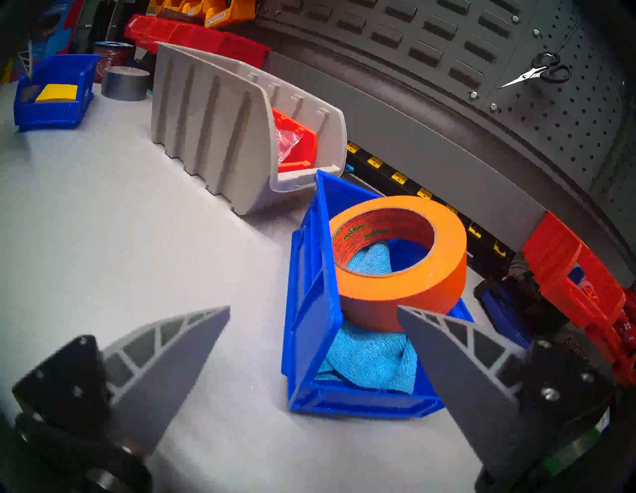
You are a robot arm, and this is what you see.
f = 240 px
[INFO] pixel (x=108, y=61) distance to camera (cm): 38
[INFO] the blue cloth at pixel (x=371, y=362) depth from viewpoint (cm): 15
[INFO] farther one between pixel (x=448, y=38) and the orange tape roll at pixel (x=399, y=261): pixel (x=448, y=38)
[INFO] pixel (x=309, y=64) depth estimate (cm): 45
